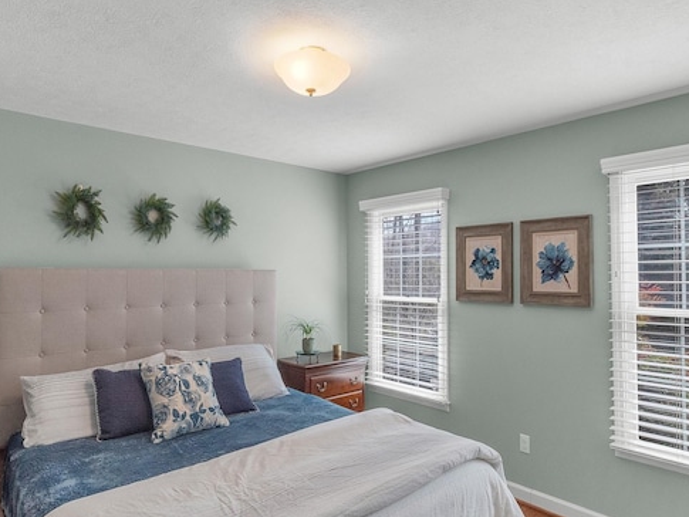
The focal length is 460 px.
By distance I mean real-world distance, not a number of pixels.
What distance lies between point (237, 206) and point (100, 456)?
86.0 inches

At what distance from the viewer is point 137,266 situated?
10.3 feet

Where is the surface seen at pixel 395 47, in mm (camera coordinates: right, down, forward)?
(218, -922, 2070)

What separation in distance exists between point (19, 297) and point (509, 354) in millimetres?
3148

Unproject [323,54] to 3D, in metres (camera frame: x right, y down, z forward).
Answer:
(-0.09, -0.85, 1.94)

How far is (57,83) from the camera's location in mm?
2313

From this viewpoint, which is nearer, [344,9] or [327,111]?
[344,9]

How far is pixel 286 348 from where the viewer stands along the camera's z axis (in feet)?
13.2

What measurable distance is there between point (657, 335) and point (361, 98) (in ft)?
7.04

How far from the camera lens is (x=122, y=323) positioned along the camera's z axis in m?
2.91

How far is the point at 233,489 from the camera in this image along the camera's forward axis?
1607 millimetres

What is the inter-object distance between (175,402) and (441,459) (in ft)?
4.40

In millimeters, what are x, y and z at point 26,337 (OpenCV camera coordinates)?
(-1823, 451, 2505)

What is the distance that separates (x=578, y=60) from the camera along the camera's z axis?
2.26m

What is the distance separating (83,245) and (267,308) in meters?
1.43

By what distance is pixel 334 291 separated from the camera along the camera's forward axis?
445 centimetres

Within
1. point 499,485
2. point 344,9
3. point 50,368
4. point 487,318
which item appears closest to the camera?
point 344,9

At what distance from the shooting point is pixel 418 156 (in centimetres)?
394

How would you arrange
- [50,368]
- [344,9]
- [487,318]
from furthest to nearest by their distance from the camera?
[487,318] → [50,368] → [344,9]

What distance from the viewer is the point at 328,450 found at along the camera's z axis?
1.96 metres

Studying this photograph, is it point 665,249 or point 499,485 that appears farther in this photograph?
point 665,249

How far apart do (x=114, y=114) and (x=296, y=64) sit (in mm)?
1483
